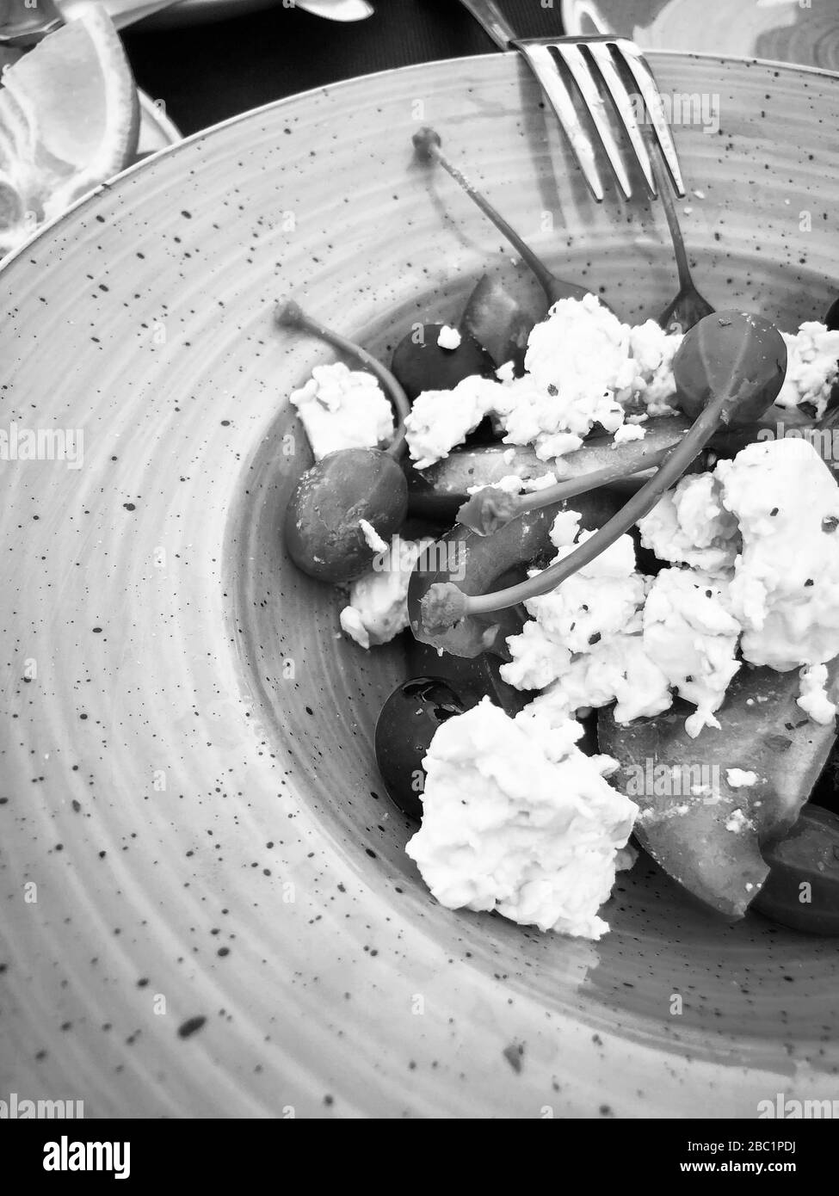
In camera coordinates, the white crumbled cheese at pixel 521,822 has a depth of 13.0 cm.
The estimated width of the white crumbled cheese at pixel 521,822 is 2.7 cm.
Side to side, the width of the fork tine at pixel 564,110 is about 0.3 cm.
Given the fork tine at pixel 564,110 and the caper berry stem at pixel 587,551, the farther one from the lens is the fork tine.
